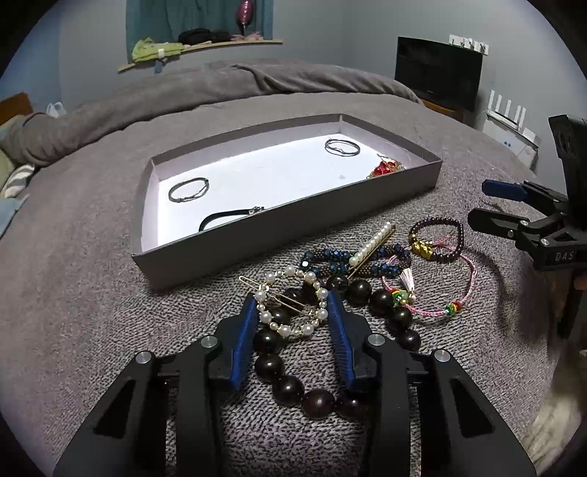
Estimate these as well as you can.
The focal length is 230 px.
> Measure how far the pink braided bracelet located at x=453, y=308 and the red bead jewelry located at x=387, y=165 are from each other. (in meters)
0.189 metres
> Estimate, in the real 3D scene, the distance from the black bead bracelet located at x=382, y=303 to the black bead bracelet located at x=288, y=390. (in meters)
0.066 metres
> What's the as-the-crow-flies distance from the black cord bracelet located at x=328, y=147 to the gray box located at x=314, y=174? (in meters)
0.072 metres
